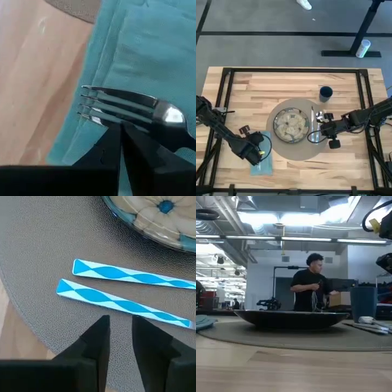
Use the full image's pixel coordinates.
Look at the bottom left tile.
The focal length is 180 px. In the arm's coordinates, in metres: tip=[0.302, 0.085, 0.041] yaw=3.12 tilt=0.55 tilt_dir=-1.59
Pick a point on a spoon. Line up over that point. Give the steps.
Spoon: pixel (122, 302)
Where the gripper would land: (117, 325)
Gap right in the image: about 0.005 m
Gap up in the image: about 0.020 m
Image right, in the arm's axes = (cos(yaw), sin(yaw)) = (cos(3.12), sin(3.12)) = (-1.000, 0.022)
Image up, in the arm's axes = (-sin(yaw), cos(yaw)) = (-0.022, -1.000)
Move = gap right * image right + gap up * image up = 0.005 * (-1.000, 0.022) + 0.020 * (-0.022, -1.000) = (-0.005, -0.020) m
New position = tip + move = (0.302, 0.085) + (-0.005, -0.020) = (0.297, 0.065) m
Distance to move = sqrt((-0.005)^2 + (-0.020)^2) = 0.021 m
Lined up already (within 0.02 m)? 0.021 >= 0.02, so no
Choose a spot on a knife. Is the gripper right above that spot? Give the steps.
Knife: pixel (139, 277)
Where the gripper would land: (117, 325)
Gap right in the image: about 0.021 m
Gap up in the image: about 0.044 m
Image right, in the arm's axes = (cos(yaw), sin(yaw)) = (cos(3.12), sin(3.12)) = (-1.000, 0.022)
Image up, in the arm's axes = (-sin(yaw), cos(yaw)) = (-0.022, -1.000)
Move = gap right * image right + gap up * image up = 0.021 * (-1.000, 0.022) + 0.044 * (-0.022, -1.000) = (-0.022, -0.044) m
New position = tip + move = (0.302, 0.085) + (-0.022, -0.044) = (0.280, 0.041) m
Distance to move = sqrt((-0.022)^2 + (-0.044)^2) = 0.049 m
Lined up (within 0.02 m)? 0.049 >= 0.02, so no
